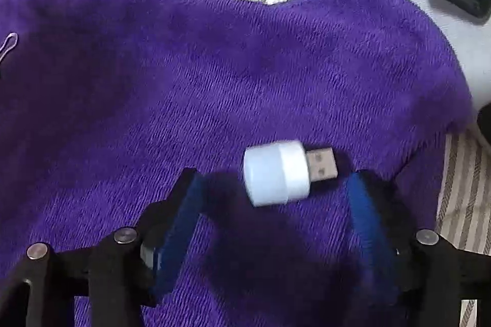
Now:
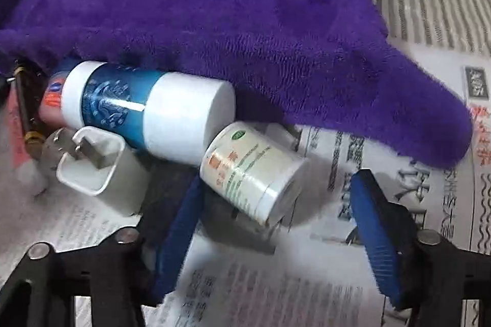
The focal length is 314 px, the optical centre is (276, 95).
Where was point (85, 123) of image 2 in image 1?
out of view
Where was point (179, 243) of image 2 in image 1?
on the gripper
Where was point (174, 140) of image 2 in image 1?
out of view
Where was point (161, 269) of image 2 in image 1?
on the gripper
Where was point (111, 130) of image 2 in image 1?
out of view
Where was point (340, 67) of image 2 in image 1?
out of view
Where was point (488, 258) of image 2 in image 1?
on the gripper
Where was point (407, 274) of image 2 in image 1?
on the gripper
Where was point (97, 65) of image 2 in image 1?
out of view
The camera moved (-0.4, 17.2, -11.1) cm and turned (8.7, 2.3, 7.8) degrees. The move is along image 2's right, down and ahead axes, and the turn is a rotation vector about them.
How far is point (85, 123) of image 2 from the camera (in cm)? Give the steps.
Same point in image 1: out of view, so can't triangulate
Depth: about 11.5 cm
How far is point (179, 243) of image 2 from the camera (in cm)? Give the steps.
Same point in image 1: it moves with the camera, so can't triangulate
Depth: about 8.0 cm
